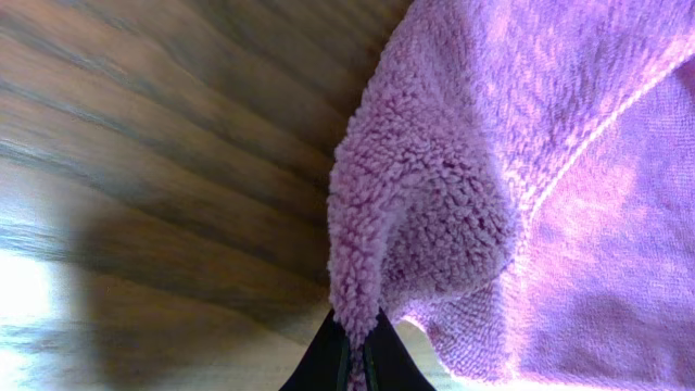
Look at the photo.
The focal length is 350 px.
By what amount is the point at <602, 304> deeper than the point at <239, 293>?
5.3 cm
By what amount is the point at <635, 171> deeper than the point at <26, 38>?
7.6 cm
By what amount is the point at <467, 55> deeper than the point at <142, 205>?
2.7 cm
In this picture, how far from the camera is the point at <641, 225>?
15.1 cm
